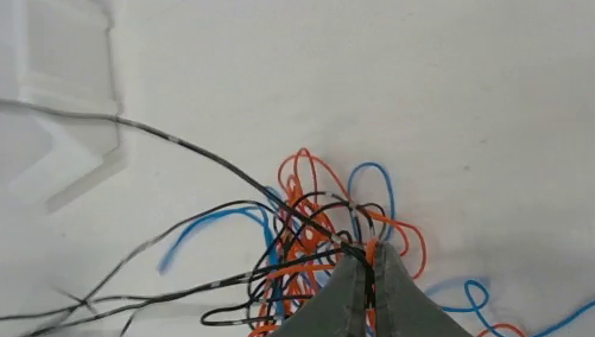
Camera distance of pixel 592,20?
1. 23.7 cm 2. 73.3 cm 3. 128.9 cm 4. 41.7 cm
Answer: 1
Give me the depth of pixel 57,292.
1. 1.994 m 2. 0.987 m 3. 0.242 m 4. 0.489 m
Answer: 4
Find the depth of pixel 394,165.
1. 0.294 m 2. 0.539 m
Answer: 1
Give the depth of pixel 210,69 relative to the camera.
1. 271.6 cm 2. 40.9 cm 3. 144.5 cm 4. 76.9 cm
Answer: 2
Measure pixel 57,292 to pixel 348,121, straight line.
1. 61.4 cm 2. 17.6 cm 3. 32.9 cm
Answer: 3
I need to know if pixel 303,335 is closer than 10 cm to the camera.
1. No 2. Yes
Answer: 2
